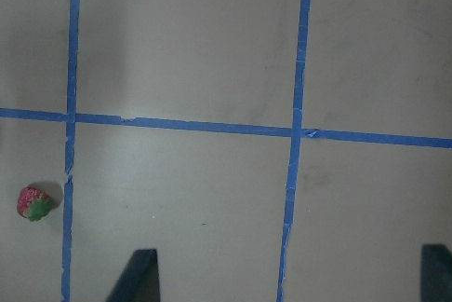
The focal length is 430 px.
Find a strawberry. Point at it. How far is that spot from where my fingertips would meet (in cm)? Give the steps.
Where the fingertips would meet: at (287, 257), depth ≈ 16.0 cm
Strawberry: at (34, 204), depth ≈ 45.4 cm
Forward = object depth − fingertip depth = 45.4 − 16.0 = 29.4 cm
Right of the fingertips ≈ -24.3 cm
Down from the fingertips ≈ 5.1 cm
Total distance = √(forward² + right² + down²) = √(29.4² + (-24.3)² + 5.1²) = 38.5 cm
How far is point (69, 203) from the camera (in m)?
0.477
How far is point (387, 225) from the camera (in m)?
0.472
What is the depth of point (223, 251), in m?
0.479
